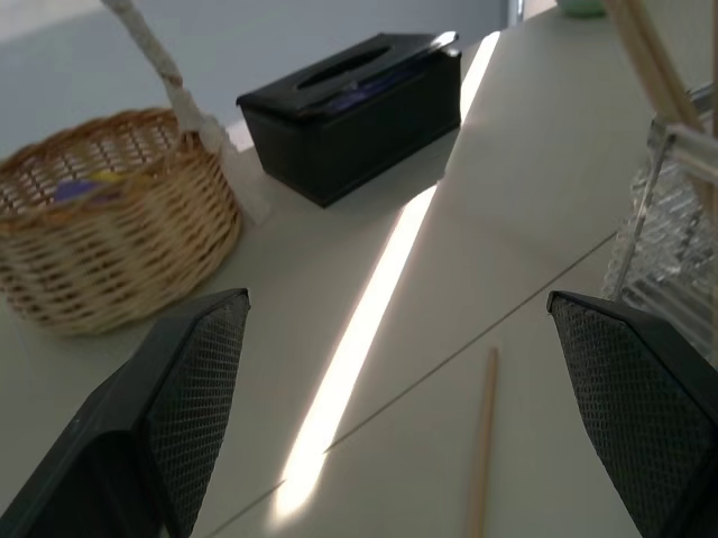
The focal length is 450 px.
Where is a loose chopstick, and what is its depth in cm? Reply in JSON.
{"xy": [482, 436], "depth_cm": 23.7}
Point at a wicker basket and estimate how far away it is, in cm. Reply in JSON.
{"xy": [101, 223], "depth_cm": 30.7}
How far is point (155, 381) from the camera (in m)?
0.062
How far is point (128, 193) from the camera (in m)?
0.307
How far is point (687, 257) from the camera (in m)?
0.220
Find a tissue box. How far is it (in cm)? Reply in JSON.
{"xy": [355, 112], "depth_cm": 40.5}
